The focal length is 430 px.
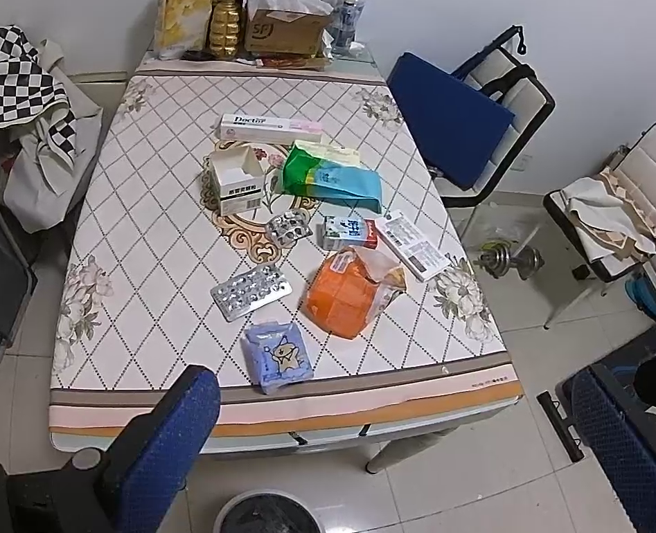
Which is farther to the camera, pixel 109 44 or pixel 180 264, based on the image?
pixel 109 44

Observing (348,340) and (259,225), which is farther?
(259,225)

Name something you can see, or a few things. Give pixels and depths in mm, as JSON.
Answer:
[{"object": "table", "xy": [129, 216], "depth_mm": 659}, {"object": "orange bag", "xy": [347, 295], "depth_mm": 584}, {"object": "pill sheet", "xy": [251, 293], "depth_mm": 617}, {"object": "blue packet", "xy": [279, 356], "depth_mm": 531}, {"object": "green pouch", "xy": [328, 181], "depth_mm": 740}]

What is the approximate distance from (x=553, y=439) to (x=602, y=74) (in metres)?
1.488

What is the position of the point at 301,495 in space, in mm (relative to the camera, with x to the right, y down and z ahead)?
(-94, 635, 1067)

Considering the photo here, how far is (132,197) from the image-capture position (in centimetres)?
68.3

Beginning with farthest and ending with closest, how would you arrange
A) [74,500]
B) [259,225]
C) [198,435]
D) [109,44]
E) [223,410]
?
[109,44], [259,225], [223,410], [198,435], [74,500]

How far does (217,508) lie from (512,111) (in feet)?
4.735

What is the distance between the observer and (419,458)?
1.188m

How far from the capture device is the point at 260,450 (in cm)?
49.5

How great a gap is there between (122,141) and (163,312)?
0.406 metres

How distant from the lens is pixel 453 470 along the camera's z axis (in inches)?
46.20

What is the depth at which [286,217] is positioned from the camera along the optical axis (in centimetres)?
72.0

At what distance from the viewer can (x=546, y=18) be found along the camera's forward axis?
3.822ft

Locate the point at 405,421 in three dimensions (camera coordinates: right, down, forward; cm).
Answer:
(9.9, 21.0, 54.1)

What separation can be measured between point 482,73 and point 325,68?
59.0 centimetres

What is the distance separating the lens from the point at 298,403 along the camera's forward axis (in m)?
0.532

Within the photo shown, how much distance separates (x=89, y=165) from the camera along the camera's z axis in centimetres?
106.8
